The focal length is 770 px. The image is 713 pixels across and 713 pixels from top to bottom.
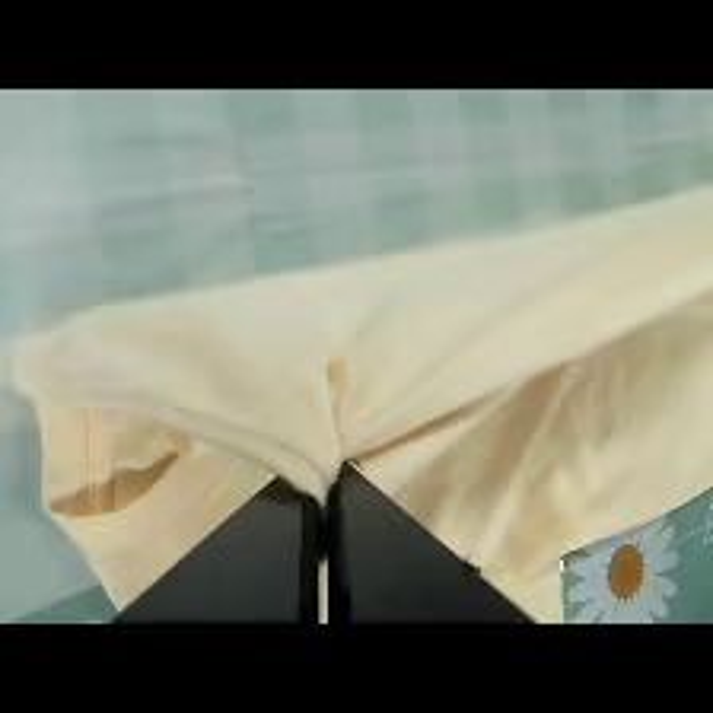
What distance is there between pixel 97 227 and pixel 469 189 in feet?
0.770

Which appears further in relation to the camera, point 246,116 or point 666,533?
point 666,533

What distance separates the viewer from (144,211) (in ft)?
1.228

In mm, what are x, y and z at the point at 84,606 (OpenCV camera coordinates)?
(-114, 110, 353)

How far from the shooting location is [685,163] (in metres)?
0.591

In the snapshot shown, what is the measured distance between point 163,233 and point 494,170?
228 millimetres

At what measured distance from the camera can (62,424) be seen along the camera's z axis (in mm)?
343

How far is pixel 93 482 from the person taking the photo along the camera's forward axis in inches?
13.67

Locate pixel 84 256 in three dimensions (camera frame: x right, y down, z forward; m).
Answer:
(-0.116, -0.053, 0.358)

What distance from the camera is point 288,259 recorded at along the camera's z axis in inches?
16.25

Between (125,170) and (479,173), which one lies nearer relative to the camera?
(125,170)

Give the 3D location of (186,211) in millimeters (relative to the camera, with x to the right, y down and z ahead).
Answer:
(-73, -79, 385)

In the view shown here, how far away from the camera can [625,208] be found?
21.74 inches

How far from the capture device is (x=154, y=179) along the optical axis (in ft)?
1.239

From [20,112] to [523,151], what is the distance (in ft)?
1.024

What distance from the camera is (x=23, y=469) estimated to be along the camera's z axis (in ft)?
1.117

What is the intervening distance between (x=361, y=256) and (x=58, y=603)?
0.239 metres

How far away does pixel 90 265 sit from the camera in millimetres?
359

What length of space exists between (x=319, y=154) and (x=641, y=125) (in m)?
0.280

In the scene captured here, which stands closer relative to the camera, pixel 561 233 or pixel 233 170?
pixel 233 170

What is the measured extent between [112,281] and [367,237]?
15.0cm
